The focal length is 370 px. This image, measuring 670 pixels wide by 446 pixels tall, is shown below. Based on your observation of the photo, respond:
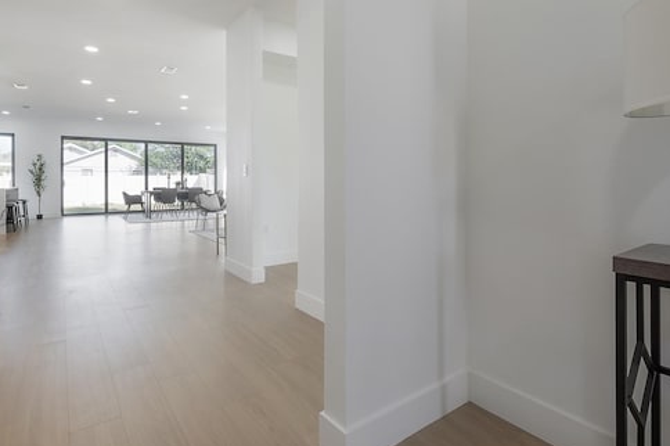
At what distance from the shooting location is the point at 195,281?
361cm

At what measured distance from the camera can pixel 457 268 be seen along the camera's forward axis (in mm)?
1761

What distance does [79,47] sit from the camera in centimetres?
423

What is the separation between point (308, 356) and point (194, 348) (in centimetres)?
69

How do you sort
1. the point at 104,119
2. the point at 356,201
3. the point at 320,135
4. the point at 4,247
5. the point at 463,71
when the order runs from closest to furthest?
the point at 356,201
the point at 463,71
the point at 320,135
the point at 4,247
the point at 104,119

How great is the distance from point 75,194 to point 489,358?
11.7 meters

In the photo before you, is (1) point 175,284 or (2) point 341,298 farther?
(1) point 175,284

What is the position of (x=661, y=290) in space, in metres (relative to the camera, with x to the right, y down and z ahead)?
(1.02, 0.20, 1.29)

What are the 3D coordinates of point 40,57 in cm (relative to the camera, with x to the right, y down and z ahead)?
(-406, -228, 453)

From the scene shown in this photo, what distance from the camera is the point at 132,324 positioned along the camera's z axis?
2.50 metres

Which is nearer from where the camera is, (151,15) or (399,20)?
(399,20)

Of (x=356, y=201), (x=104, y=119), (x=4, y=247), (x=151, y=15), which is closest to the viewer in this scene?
(x=356, y=201)

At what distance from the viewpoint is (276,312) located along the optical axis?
112 inches

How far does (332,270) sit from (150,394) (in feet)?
3.65

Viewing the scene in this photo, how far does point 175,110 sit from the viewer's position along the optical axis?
325 inches

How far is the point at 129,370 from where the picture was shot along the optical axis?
1903 millimetres

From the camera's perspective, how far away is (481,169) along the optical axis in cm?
171

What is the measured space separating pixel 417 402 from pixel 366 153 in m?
1.02

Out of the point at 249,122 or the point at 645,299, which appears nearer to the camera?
the point at 645,299

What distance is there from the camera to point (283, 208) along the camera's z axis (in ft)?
15.0

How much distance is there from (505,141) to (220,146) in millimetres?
12278

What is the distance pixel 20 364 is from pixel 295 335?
1.54 metres

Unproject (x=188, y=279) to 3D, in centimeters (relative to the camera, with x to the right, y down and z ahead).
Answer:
(-152, 57, 371)
